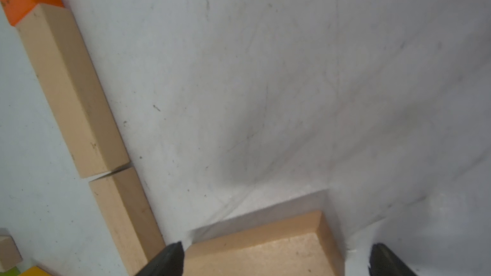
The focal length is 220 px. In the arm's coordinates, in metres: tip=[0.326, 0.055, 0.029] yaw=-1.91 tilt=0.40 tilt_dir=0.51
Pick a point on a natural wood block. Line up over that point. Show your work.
Natural wood block: pixel (279, 259)
Where the gripper would land: (279, 253)
Error right in the image ≈ 0.000 m
Error up in the image ≈ -0.003 m
Image right, in the arm's axes = (cos(yaw), sin(yaw)) = (cos(-1.91), sin(-1.91)) = (-0.333, -0.943)
Image up, in the arm's axes = (-sin(yaw), cos(yaw)) = (0.943, -0.333)
Move = error right × image right + error up × image up = 0.000 × (-0.333, -0.943) + (-0.003) × (0.943, -0.333) = (-0.003, 0.001) m
Goal = tip + move = (0.326, 0.055) + (-0.003, 0.001) = (0.323, 0.056) m
Distance to move = √((-0.003)² + 0.001²) = 0.003 m
Lined up to begin with (within 0.02 m)? 0.003 < 0.02, so yes
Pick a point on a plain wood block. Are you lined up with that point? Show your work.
Plain wood block: pixel (49, 32)
Where the gripper would land: (279, 253)
Error right in the image ≈ -0.123 m
Error up in the image ≈ 0.093 m
Image right, in the arm's axes = (cos(yaw), sin(yaw)) = (cos(-1.91), sin(-1.91)) = (-0.333, -0.943)
Image up, in the arm's axes = (-sin(yaw), cos(yaw)) = (0.943, -0.333)
Move = error right × image right + error up × image up = -0.123 × (-0.333, -0.943) + 0.093 × (0.943, -0.333) = (0.129, 0.085) m
Goal = tip + move = (0.326, 0.055) + (0.129, 0.085) = (0.455, 0.140) m
Distance to move = √(0.129² + 0.085²) = 0.154 m
Lined up (within 0.02 m)? 0.154 ≥ 0.02, so no
